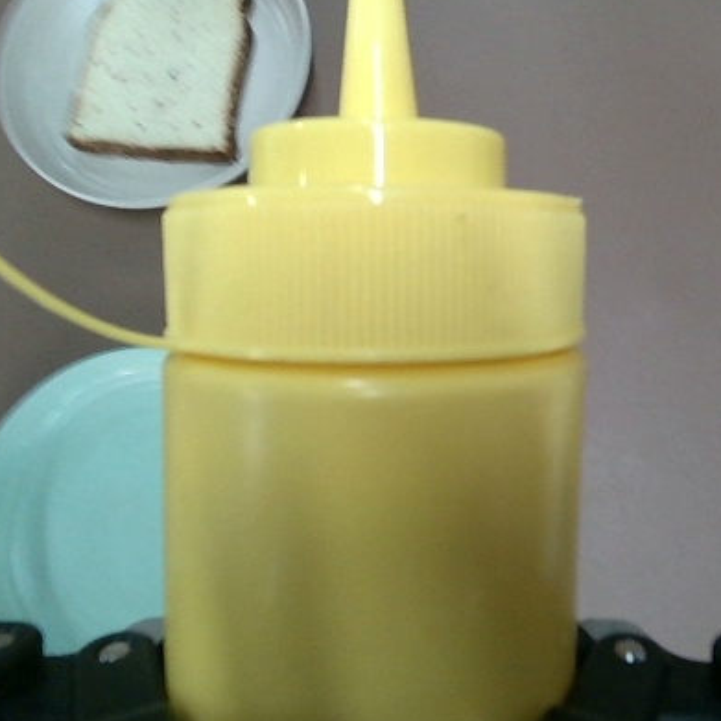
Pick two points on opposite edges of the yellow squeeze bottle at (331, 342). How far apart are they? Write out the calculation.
Actual span ~ 5.2 cm
Edge pixels: (168, 342), (578, 342)
Apparent span = 578 - 168 = 410 px
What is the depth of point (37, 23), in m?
0.449
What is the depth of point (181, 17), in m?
0.449
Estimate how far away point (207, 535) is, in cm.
8.6
